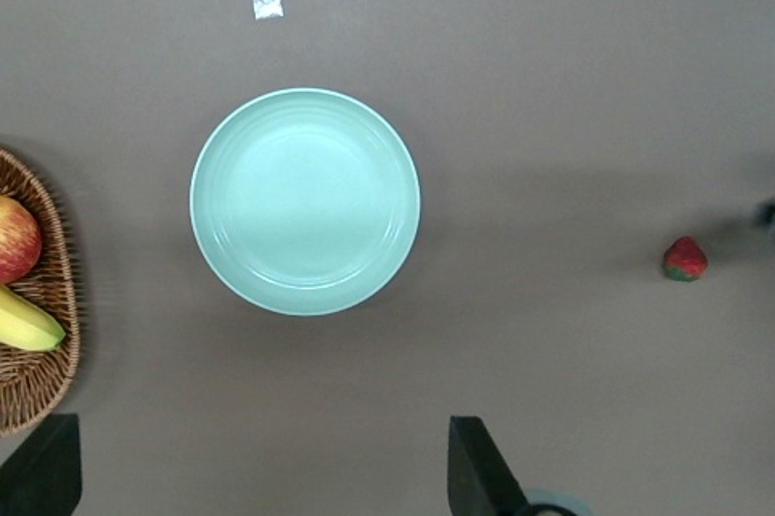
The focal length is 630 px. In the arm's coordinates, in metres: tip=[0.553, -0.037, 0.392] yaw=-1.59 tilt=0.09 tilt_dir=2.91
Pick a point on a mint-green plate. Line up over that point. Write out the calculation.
Mint-green plate: at (306, 179)
Spot straight below the gripper: (302, 185)
Error right in the image ≈ 0.003 m
Error up in the image ≈ 0.006 m
Image right, in the arm's axes = (cos(yaw), sin(yaw)) = (cos(-1.59), sin(-1.59)) = (-0.019, -1.000)
Image up, in the arm's axes = (-sin(yaw), cos(yaw)) = (1.000, -0.019)
Move = error right * image right + error up * image up = 0.003 * (-0.019, -1.000) + 0.006 * (1.000, -0.019) = (0.006, -0.003) m
Target = tip + move = (0.553, -0.037) + (0.006, -0.003) = (0.559, -0.040) m
Length of the move = sqrt(0.006^2 + (-0.003)^2) = 0.007 m
Lined up to begin with (within 0.02 m)? 0.007 < 0.02, so yes
